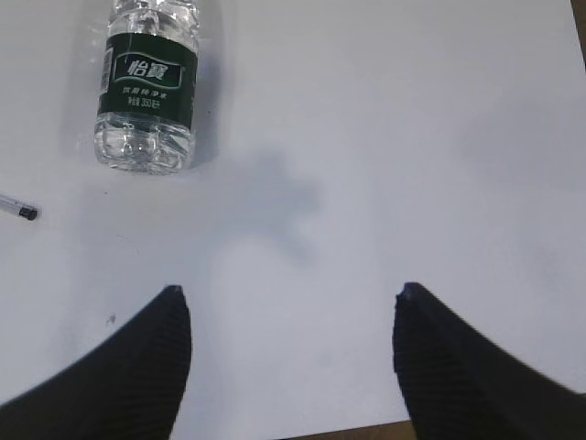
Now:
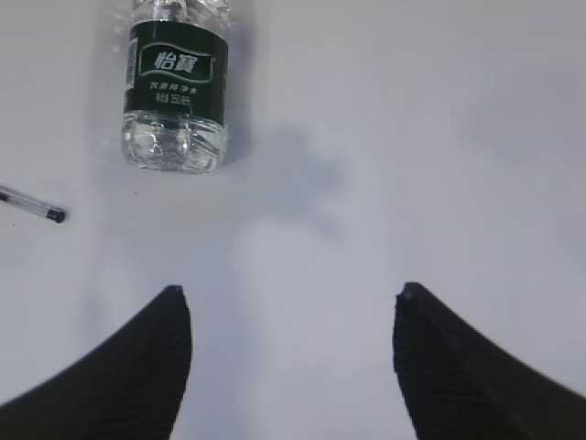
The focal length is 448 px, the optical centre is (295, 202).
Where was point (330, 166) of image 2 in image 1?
[290, 170]
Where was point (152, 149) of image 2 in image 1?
[122, 149]
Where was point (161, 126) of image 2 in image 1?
[132, 126]
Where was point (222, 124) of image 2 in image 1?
[189, 128]
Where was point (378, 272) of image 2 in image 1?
[333, 268]
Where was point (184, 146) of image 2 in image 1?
[153, 146]
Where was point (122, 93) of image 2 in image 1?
[96, 98]
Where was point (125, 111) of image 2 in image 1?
[99, 113]
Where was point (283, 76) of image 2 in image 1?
[248, 88]
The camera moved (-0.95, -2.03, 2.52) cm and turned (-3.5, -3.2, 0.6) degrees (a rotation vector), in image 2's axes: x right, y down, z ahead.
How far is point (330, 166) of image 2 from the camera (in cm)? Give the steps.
Same point in image 1: (290, 170)
Lens distortion: small
Corrected for the turn = (290, 170) rotated by (3.5, 3.2, -0.6) degrees = (315, 142)
Disparity in y = 142 − 166 = -24 px
Pixels from centre = 142 − 202 = -60 px
Depth = (focal length × move down − pixels from centre × move ahead) / disparity = (448 × (-2.03) − (-60) × 2.52) / (-24) = (-909.44 − (-151.2)) / (-24) = -758.24 / (-24) = 31.6 cm
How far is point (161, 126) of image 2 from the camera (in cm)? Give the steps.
Same point in image 1: (132, 126)
Lens distortion: small
Corrected for the turn = (132, 126) rotated by (3.5, 3.2, -0.6) degrees = (157, 101)
Disparity in y = 101 − 126 = -25 px
Pixels from centre = 101 − 202 = -101 px
Depth = (focal length × move down − pixels from centre × move ahead) / disparity = (448 × (-2.03) − (-101) × 2.52) / (-25) = (-909.44 − (-254.52)) / (-25) = -654.92 / (-25) = 26.2 cm
